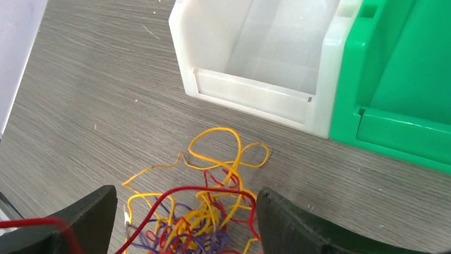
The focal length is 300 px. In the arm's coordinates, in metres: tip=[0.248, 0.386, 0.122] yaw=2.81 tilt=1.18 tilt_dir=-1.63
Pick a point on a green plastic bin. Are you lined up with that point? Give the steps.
Green plastic bin: pixel (428, 31)
Going straight down, the gripper lands at: (260, 205)
Gap right in the image ≈ 0.123 m
Gap up in the image ≈ 0.105 m
Image right, in the arm's axes = (cos(yaw), sin(yaw)) = (cos(2.81), sin(2.81)) = (-0.946, 0.326)
Image up, in the arm's axes = (-sin(yaw), cos(yaw)) = (-0.326, -0.946)
Move = gap right × image right + gap up × image up = 0.123 × (-0.946, 0.326) + 0.105 × (-0.326, -0.946) = (-0.151, -0.059) m
Goal = tip + move = (0.248, 0.386) + (-0.151, -0.059) = (0.097, 0.327) m
Length of the move = √((-0.151)² + (-0.059)²) = 0.162 m
Lined up (within 0.02 m)? 0.162 ≥ 0.02, so no
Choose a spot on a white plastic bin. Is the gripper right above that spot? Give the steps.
White plastic bin: pixel (259, 37)
Going straight down, the gripper lands at: (260, 205)
Gap right in the image ≈ 0.012 m
Gap up in the image ≈ 0.141 m
Image right, in the arm's axes = (cos(yaw), sin(yaw)) = (cos(2.81), sin(2.81)) = (-0.946, 0.326)
Image up, in the arm's axes = (-sin(yaw), cos(yaw)) = (-0.326, -0.946)
Move = gap right × image right + gap up × image up = 0.012 × (-0.946, 0.326) + 0.141 × (-0.326, -0.946) = (-0.057, -0.129) m
Goal = tip + move = (0.248, 0.386) + (-0.057, -0.129) = (0.191, 0.257) m
Length of the move = √((-0.057)² + (-0.129)²) = 0.141 m
Lined up (within 0.02 m)? 0.141 ≥ 0.02, so no
